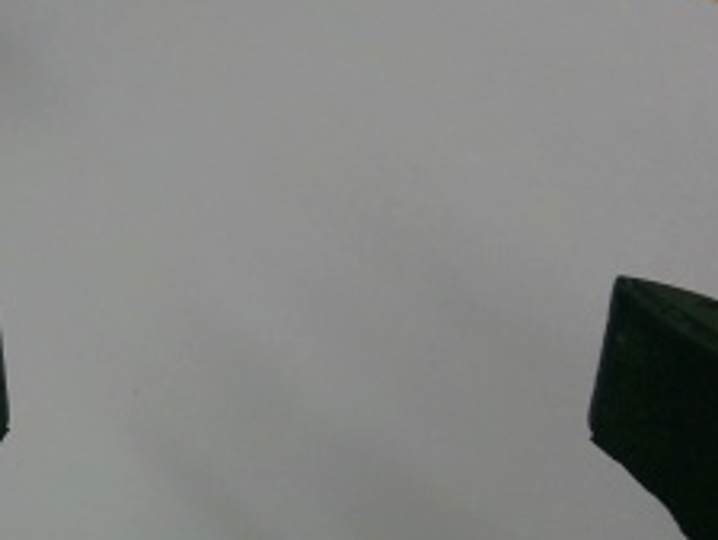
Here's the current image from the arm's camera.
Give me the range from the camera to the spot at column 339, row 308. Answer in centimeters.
23.3 centimeters from the camera.

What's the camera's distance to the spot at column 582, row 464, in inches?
Around 8.4 inches.

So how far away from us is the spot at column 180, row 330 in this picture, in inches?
About 8.5 inches from the camera.

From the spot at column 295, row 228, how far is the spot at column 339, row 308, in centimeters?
About 3.7 centimeters, straight-line.

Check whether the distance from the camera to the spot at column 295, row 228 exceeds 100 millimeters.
yep

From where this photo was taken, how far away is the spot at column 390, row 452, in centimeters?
Around 20.5 centimeters.

